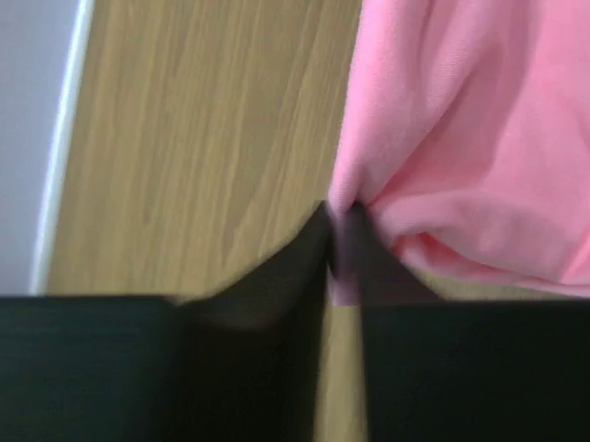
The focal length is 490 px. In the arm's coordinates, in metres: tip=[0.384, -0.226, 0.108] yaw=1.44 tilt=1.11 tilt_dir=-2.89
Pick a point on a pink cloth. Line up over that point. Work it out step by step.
Pink cloth: pixel (551, 127)
Spot straight below the gripper: (465, 209)
Error right in the image ≈ 0.045 m
Error up in the image ≈ 0.030 m
Image right, in the arm's axes = (cos(yaw), sin(yaw)) = (cos(1.44), sin(1.44)) = (0.130, 0.991)
Image up, in the arm's axes = (-sin(yaw), cos(yaw)) = (-0.991, 0.130)
Move = error right × image right + error up × image up = 0.045 × (0.130, 0.991) + 0.030 × (-0.991, 0.130) = (-0.024, 0.048) m
New position = tip + move = (0.384, -0.226) + (-0.024, 0.048) = (0.360, -0.178) m
Distance to move = √((-0.024)² + 0.048²) = 0.054 m
Lined up to begin with (within 0.02 m)? 0.054 ≥ 0.02, so no
